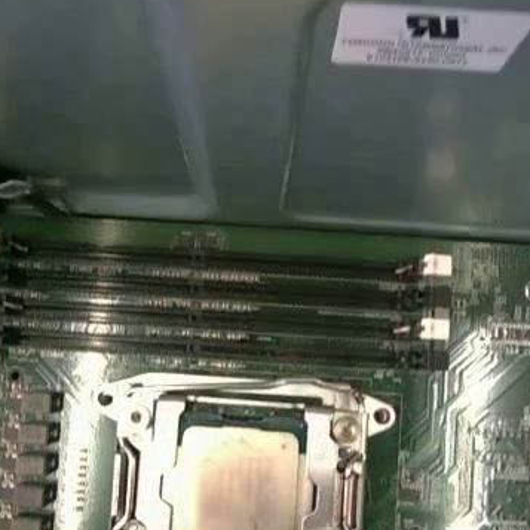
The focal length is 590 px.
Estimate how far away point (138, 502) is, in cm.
19.3
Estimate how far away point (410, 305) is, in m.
0.19
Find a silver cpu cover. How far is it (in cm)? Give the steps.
Location: (211, 489)
Edge pixels: (115, 486), (362, 496)
Size in pixels = √((362 − 115)² + (496 − 486)²) = 247 px
Physical size ≈ 8.1 cm
Depth = focal length × physical size / size in pixels = 590 × 8.1 / 247 = 19.3 cm
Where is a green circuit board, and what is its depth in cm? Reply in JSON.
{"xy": [508, 469], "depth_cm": 19.9}
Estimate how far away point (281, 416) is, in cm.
19.6
